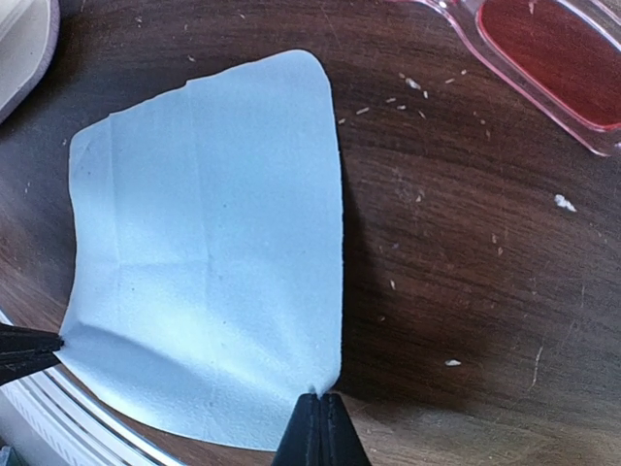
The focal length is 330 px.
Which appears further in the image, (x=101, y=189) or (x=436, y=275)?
(x=101, y=189)

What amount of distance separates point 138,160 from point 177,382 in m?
0.090

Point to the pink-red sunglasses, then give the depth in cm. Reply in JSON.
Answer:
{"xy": [553, 53], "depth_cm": 7.8}

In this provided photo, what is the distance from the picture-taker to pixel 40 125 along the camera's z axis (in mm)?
143

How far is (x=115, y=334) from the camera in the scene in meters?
0.123

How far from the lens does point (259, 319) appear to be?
109mm

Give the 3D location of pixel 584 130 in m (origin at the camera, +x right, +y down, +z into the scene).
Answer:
(0.087, -0.032, 0.078)

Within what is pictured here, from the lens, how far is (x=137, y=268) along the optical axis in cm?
12.5

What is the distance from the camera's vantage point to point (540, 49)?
79 mm

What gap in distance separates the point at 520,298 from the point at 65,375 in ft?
0.860

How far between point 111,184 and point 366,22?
0.123 metres

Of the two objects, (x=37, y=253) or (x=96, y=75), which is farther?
(x=37, y=253)

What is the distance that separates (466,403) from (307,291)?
7.2 cm

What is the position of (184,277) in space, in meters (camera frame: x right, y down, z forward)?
(-0.049, 0.018, 0.117)

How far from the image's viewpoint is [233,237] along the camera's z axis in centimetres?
11.1

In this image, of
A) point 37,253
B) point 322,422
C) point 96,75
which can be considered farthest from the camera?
point 37,253

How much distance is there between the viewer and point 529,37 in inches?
3.12

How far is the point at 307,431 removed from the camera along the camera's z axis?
0.227ft
